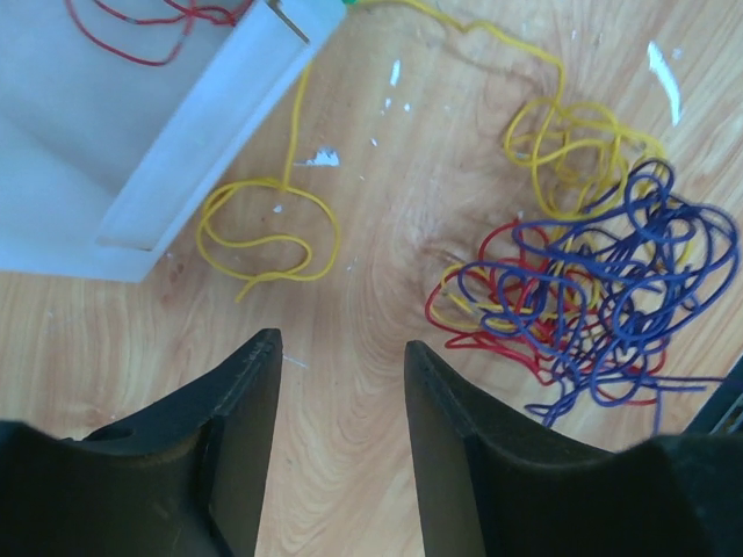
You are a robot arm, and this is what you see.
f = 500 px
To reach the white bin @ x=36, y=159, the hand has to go left.
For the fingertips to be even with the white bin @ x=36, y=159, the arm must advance 6.9cm.
